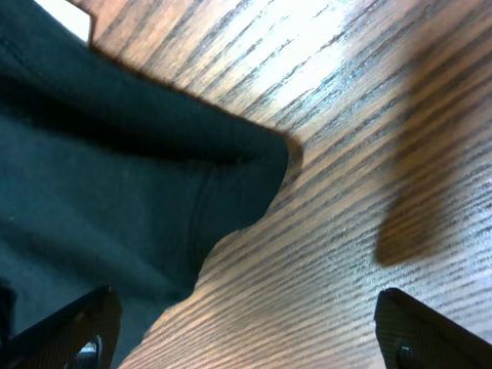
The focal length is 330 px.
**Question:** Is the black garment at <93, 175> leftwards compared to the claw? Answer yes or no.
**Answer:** Yes

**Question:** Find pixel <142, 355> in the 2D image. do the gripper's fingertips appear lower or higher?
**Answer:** Higher

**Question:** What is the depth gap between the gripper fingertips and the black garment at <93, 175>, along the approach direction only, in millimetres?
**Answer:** 46 millimetres

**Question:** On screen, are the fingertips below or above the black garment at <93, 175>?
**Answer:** Below

